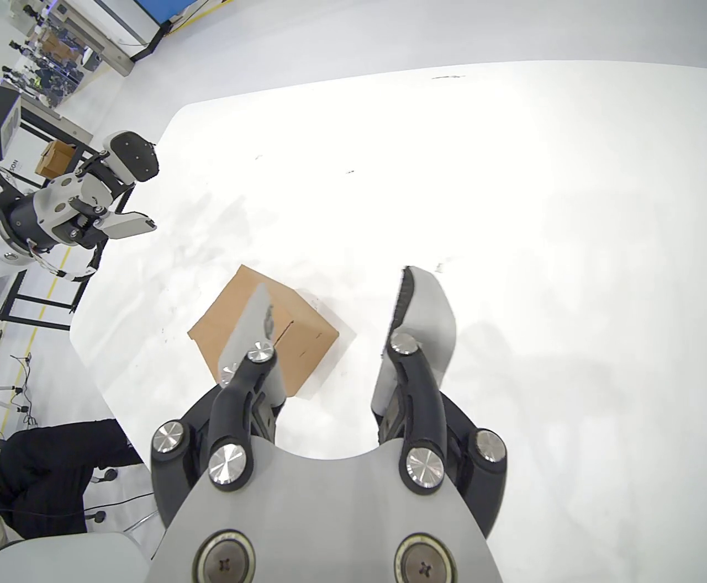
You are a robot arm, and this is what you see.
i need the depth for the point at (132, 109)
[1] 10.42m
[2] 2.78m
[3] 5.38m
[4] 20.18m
2

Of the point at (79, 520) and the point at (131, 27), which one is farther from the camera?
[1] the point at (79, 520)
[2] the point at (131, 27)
2

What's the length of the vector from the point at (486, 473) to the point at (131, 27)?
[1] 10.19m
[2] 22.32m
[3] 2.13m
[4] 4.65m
4

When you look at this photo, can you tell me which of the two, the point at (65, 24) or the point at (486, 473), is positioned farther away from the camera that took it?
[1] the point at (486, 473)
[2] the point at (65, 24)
2

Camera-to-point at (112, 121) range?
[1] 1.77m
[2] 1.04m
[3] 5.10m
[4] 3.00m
4

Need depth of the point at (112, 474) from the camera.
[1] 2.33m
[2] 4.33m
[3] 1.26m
3

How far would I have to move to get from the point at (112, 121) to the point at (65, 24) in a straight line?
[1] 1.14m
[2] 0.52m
1

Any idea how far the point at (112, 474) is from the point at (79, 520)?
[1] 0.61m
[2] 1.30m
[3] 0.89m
1

